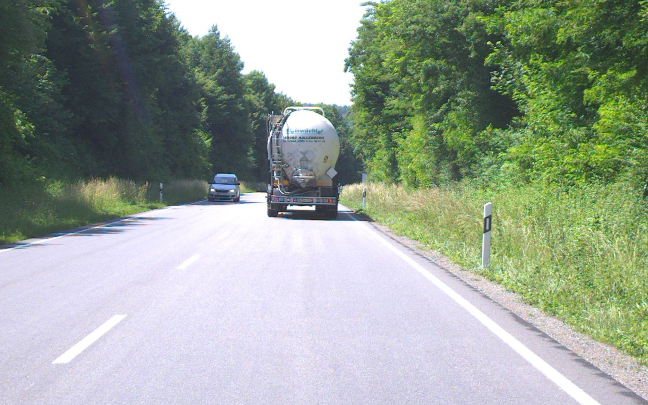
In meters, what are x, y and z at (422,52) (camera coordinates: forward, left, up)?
(66.98, -4.30, 6.46)

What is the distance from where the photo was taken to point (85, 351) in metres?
13.0

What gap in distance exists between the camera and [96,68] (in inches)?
3084

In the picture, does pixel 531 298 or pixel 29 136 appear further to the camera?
pixel 29 136

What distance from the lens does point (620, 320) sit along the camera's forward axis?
14.7 m

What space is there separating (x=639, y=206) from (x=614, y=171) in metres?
5.21

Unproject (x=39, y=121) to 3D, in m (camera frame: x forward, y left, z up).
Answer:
(62.33, 11.53, 3.28)

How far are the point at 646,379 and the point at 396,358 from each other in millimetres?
2045

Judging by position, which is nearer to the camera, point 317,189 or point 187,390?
point 187,390

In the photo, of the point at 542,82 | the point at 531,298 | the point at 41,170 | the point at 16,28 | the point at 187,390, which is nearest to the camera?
the point at 187,390

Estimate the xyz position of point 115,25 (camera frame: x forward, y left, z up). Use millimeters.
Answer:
(76861, 10422, 8797)

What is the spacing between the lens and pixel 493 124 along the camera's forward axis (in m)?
58.6

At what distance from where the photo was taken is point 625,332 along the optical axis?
14370 millimetres

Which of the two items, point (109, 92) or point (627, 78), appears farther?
point (109, 92)

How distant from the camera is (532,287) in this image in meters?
20.4

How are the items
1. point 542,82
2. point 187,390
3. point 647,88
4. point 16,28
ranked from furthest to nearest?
point 16,28 > point 542,82 > point 647,88 > point 187,390

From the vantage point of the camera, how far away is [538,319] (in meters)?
16.5

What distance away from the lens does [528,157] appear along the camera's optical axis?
148 ft

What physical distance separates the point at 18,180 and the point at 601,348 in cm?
4457

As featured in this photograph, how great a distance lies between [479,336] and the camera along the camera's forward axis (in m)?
14.4

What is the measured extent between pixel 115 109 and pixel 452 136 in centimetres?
1970

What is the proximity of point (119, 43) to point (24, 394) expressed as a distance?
67180mm

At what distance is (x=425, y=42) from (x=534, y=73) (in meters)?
19.3
